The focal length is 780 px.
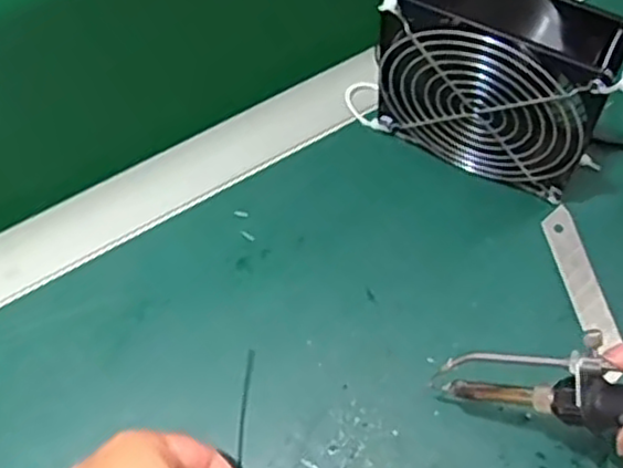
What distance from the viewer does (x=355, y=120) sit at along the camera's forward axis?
481 millimetres

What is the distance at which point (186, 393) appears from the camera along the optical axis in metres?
0.422

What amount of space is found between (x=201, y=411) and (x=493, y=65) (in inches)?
9.02

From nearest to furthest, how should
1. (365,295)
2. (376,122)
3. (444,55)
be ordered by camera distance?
(444,55)
(365,295)
(376,122)

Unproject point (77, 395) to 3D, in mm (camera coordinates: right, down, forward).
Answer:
(-117, 81, 421)

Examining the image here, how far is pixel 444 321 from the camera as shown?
0.425 meters

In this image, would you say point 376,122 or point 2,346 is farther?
point 376,122

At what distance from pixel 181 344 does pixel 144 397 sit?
0.031 meters

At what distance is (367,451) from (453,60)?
199mm

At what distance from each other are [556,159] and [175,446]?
235 mm

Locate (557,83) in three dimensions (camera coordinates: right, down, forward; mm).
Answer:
(117, -71, 360)

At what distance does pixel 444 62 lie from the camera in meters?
0.388

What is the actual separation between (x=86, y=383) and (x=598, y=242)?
0.933 feet

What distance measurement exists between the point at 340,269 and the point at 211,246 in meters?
0.074

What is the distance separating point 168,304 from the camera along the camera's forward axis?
1.434 feet

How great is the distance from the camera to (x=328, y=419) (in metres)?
0.405

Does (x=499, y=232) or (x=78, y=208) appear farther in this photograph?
(x=78, y=208)

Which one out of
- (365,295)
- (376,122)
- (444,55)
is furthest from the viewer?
(376,122)

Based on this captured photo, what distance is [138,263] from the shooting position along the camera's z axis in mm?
450

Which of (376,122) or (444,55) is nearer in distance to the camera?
(444,55)

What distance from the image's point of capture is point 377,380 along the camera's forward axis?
0.411m

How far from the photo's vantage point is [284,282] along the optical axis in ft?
1.448

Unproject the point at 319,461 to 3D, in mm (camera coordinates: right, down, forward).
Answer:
(5, 111, 397)
